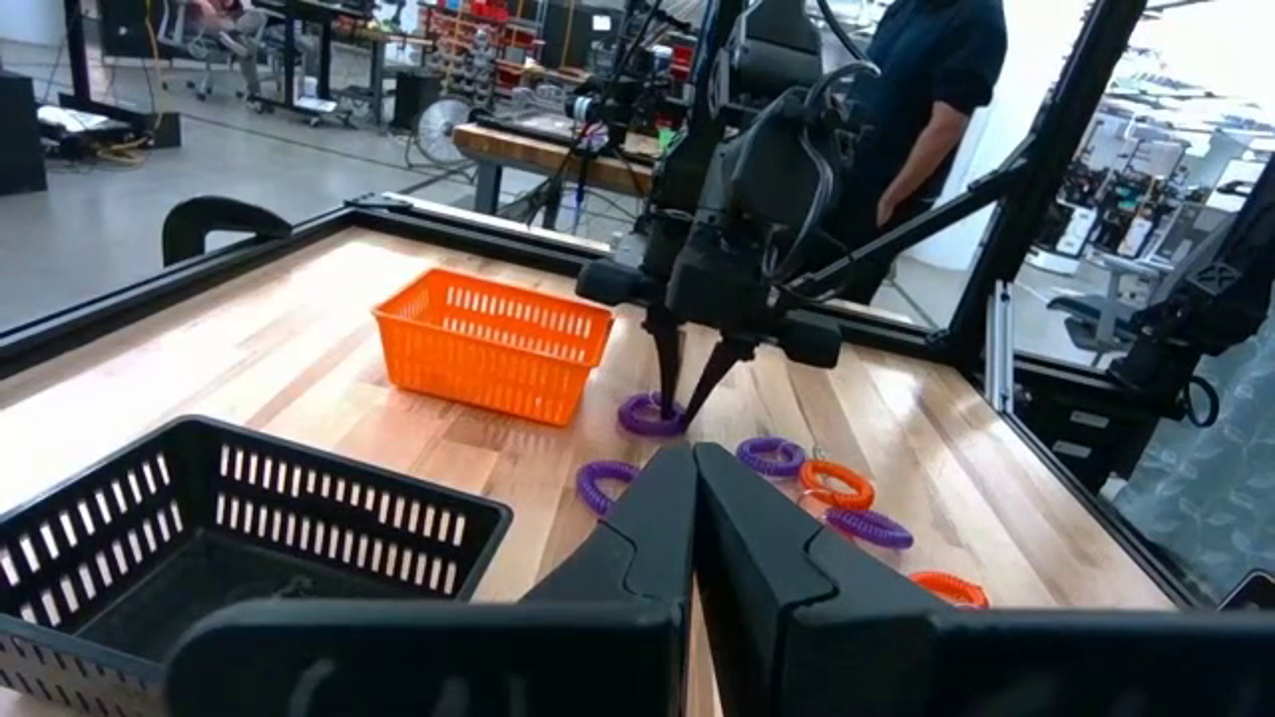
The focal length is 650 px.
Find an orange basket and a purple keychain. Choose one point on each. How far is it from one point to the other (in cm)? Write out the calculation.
Orange basket: pixel (493, 347), depth ≈ 41.9 cm
Purple keychain: pixel (604, 469), depth ≈ 40.7 cm
Difference across the image ≈ 10.6 cm
Depth difference = 41.9 - 40.7 = 1.2 cm
Straight-line distance = √(difference across the image² + depth difference²) = √(10.6² + 1.2²) = 10.7 cm
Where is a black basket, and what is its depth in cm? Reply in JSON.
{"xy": [224, 516], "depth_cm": 29.3}
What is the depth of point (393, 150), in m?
4.082
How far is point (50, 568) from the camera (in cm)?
23.0
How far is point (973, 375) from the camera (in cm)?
76.2
